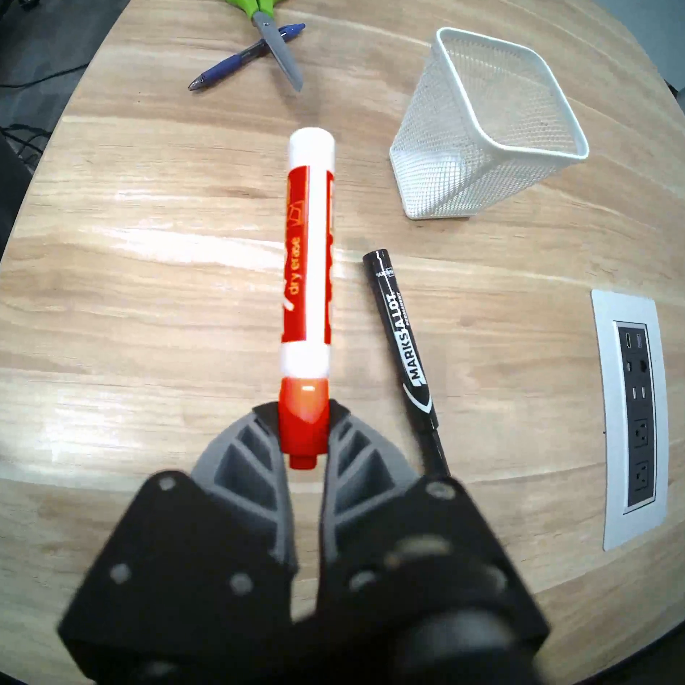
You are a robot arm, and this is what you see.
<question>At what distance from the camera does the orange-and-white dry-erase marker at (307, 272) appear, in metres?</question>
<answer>~0.113 metres</answer>
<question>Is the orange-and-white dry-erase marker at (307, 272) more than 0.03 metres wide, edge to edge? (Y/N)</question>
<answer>N</answer>
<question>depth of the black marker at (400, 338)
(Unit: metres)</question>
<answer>~0.237 metres</answer>
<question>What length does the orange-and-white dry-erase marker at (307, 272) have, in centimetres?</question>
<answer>~11.7 centimetres</answer>
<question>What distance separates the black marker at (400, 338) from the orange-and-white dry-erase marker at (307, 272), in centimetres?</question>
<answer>~14.3 centimetres</answer>
